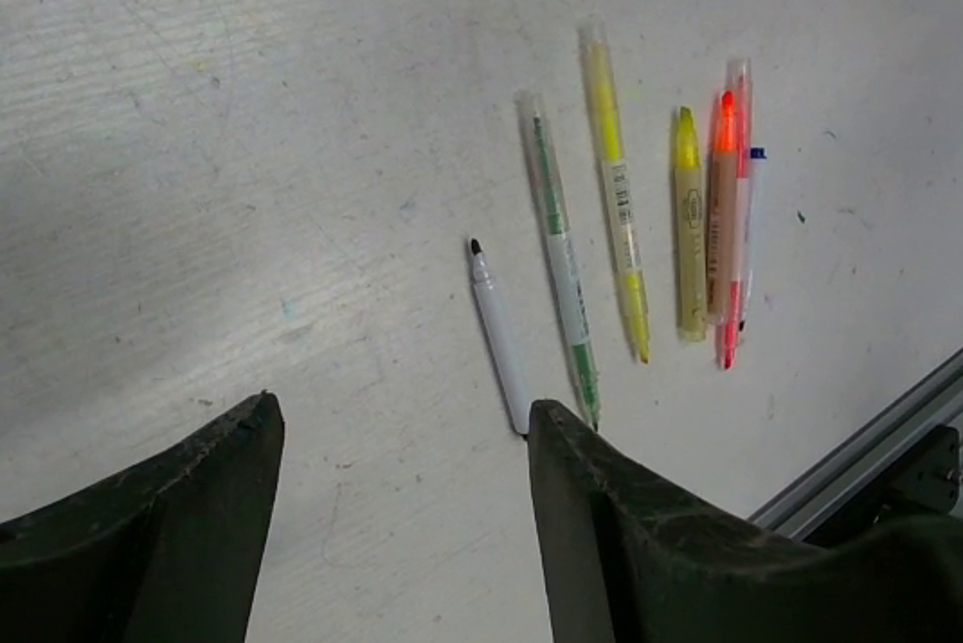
### How far is the white pen located at 490,296 from where the picture was taken in centimetres? Answer in JSON.
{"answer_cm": 27.0}

### Is the white pen located at 490,296 to your left, gripper-wise? Answer in JSON.
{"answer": false}

